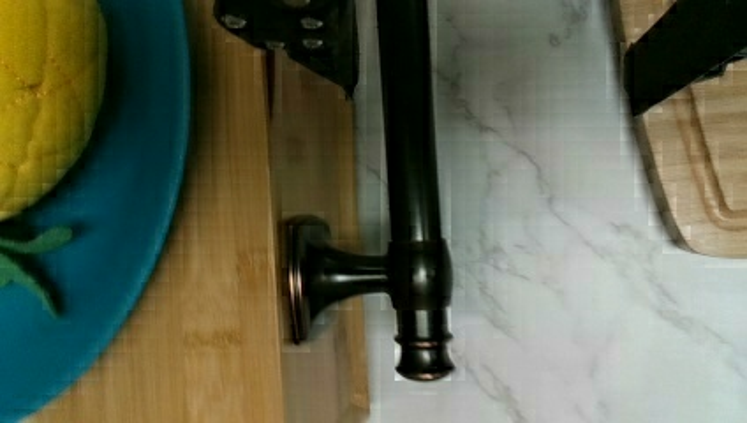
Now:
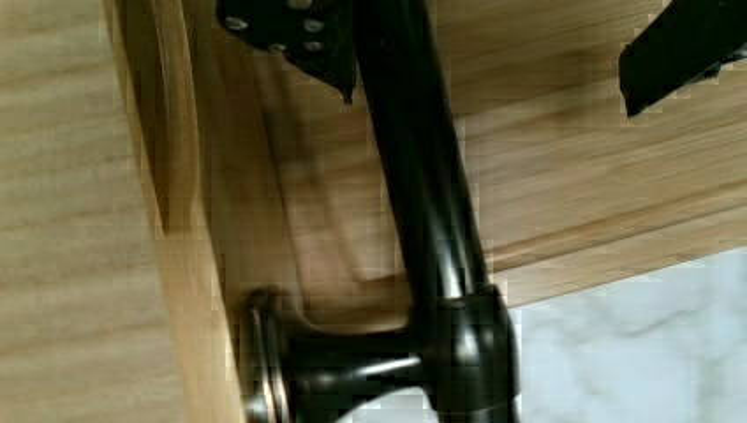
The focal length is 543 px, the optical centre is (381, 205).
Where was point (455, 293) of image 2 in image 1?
moved
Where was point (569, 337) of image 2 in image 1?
out of view
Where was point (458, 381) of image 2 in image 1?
moved
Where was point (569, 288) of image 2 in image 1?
out of view
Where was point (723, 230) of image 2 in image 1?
out of view
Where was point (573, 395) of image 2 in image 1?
out of view
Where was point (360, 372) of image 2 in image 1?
moved
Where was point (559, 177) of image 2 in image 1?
out of view
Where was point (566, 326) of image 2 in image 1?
out of view
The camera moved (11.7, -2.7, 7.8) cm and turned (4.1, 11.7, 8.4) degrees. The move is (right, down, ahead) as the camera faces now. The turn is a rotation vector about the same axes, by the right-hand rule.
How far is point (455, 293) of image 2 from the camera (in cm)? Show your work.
In image 1: it moved, so can't triangulate
Depth ≈ 13.5 cm
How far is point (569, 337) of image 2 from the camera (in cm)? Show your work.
In image 1: out of view, so can't triangulate
Depth ≈ 23.0 cm
